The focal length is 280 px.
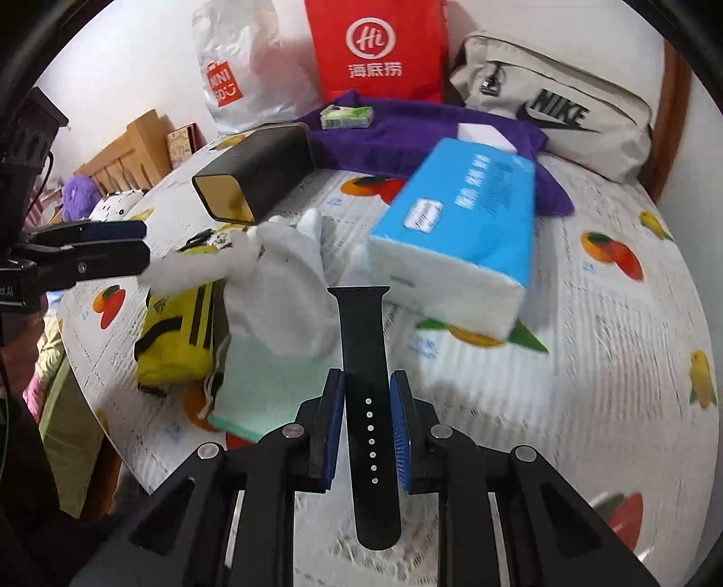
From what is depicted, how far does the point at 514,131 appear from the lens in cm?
30.3

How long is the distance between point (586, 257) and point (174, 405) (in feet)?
1.152

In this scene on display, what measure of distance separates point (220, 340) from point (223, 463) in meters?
0.125

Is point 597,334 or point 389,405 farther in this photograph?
point 597,334

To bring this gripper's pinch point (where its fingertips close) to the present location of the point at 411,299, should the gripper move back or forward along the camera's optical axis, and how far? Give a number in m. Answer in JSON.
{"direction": "forward", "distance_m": 0.038}

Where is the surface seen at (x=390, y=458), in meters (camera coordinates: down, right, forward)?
(0.065, 0.010, 0.107)

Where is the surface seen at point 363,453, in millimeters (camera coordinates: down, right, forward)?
(62, -2, 107)

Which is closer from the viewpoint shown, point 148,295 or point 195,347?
point 195,347

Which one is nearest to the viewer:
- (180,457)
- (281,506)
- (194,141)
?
(281,506)

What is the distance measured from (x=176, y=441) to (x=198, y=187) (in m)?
0.243

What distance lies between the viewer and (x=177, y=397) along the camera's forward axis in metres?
0.154

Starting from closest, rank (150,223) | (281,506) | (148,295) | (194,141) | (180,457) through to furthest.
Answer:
1. (281,506)
2. (180,457)
3. (148,295)
4. (150,223)
5. (194,141)

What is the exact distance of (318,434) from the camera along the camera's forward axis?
7.8 centimetres

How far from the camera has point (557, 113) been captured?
25.9 centimetres

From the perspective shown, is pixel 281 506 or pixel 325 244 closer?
pixel 281 506

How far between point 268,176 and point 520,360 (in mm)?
264

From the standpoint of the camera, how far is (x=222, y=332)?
0.567ft

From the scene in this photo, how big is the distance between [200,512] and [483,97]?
50.8 cm

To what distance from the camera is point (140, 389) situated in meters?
0.158

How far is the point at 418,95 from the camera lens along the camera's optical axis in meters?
0.373

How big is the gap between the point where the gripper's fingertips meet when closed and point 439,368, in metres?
0.047

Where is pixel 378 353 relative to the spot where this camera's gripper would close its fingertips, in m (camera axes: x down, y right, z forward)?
(-0.014, 0.004, 0.003)

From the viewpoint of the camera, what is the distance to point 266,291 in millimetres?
177

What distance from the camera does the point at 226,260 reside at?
0.168m

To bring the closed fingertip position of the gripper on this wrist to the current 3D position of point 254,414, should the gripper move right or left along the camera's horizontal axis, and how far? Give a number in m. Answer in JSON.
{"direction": "left", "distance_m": 0.064}

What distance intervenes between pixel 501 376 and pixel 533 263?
102 mm

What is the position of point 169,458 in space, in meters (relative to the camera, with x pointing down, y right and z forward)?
(0.100, -0.130, 0.128)
